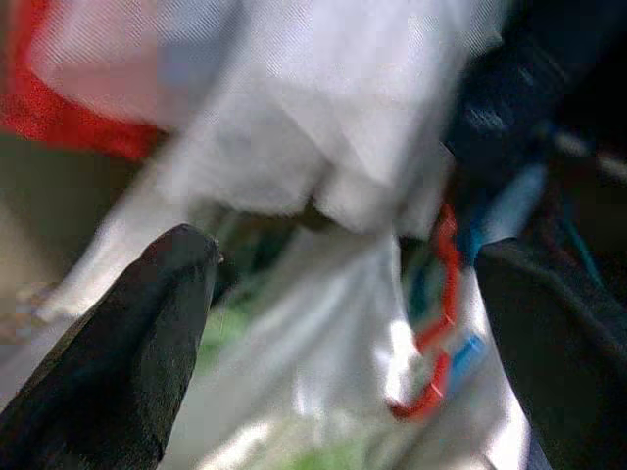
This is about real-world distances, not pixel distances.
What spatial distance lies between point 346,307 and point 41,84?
0.204 metres

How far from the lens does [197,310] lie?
0.088 m

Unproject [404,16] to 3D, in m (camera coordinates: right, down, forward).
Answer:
(0.033, -0.076, 0.139)

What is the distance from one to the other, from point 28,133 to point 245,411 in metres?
0.203

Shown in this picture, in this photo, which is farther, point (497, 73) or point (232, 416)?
point (232, 416)

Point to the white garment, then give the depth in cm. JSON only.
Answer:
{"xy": [324, 126], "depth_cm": 16.3}

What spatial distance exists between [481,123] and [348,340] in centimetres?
14.6

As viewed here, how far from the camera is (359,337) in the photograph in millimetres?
243

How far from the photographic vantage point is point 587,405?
6.4 centimetres

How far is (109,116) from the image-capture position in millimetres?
189

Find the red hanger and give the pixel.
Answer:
(430, 332)

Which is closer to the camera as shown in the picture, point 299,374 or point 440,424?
point 440,424

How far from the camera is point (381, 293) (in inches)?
10.10

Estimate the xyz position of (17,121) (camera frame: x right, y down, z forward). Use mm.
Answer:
(-128, -49, 174)

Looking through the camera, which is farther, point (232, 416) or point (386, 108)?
point (232, 416)

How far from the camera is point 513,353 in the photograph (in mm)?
87

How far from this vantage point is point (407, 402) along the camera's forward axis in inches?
7.86

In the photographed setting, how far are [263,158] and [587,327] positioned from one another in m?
0.145

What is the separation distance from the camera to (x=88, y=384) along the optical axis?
0.180 ft
